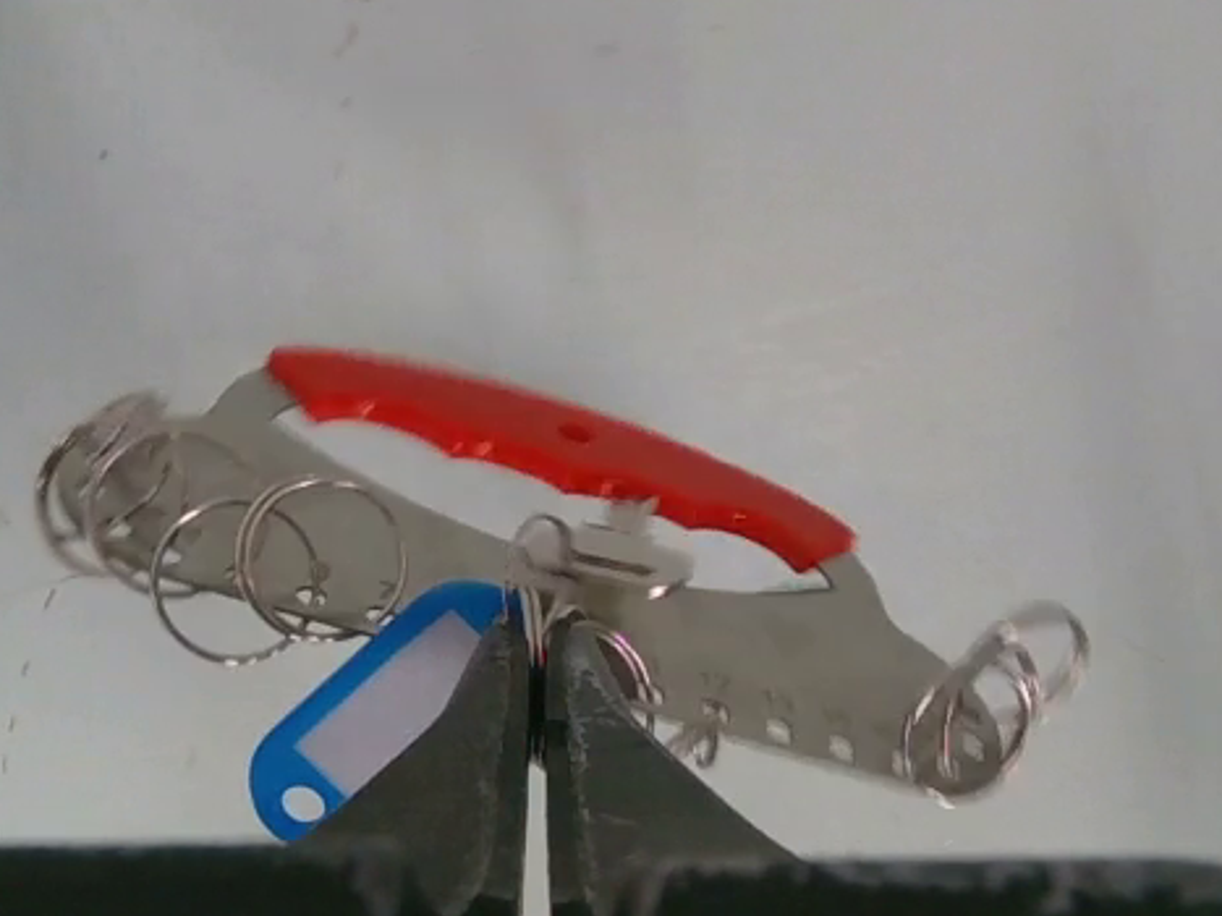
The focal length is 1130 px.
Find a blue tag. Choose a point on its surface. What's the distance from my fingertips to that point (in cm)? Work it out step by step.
Where the fingertips would meet: pixel (542, 651), depth ~ 14.9 cm
Blue tag: pixel (357, 721), depth ~ 15.4 cm
Ahead = object depth - fingertip depth = 15.4 - 14.9 = 0.5 cm
Right of the fingertips ~ -2.5 cm
Down from the fingertips ~ 1.0 cm
Total distance = sqrt(ahead**2 + right**2 + down**2) = sqrt(0.5**2 + (-2.5)**2 + 1.0**2) = 2.7 cm
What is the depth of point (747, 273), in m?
0.281
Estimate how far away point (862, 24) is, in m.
0.272
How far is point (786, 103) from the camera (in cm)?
27.4
